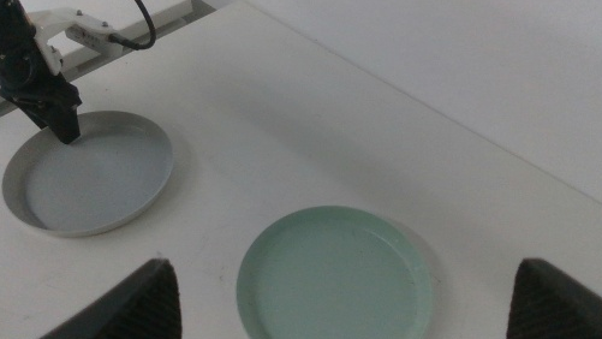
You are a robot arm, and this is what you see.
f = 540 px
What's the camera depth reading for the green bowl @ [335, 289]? Roughly 53.4 centimetres.
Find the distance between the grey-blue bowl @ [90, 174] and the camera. Roughly 63.1 centimetres.
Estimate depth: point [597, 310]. Roughly 9.1 centimetres.
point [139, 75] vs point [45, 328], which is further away Point [139, 75].
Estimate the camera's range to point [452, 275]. Roughly 55.2 centimetres.
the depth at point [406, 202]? Roughly 61.4 centimetres.
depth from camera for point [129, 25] Roughly 82.7 centimetres.
